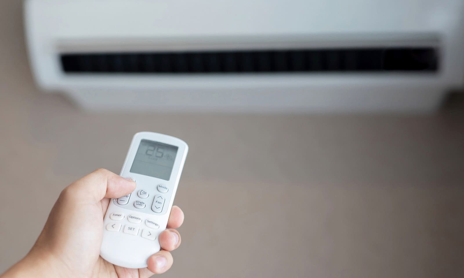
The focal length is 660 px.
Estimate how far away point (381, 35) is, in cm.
92.0
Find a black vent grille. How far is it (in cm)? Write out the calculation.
Pixel: (252, 61)
Edges: (63, 64), (436, 59)
Size in pixels = sqrt((436 - 63)^2 + (64 - 59)^2) = 373 px
Physical size ≈ 56.3 cm
Distance = focal length * physical size / size in pixels = 660 * 56.3 / 373 = 99.6 cm
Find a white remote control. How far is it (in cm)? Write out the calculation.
Pixel: (145, 201)
Edges: (120, 265), (166, 135)
Size in pixels = sqrt((166 - 120)^2 + (265 - 135)^2) = 138 px
Physical size ≈ 15.6 cm
Distance = focal length * physical size / size in pixels = 660 * 15.6 / 138 = 74.6 cm
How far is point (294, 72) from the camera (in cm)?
98.9
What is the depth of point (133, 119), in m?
1.142
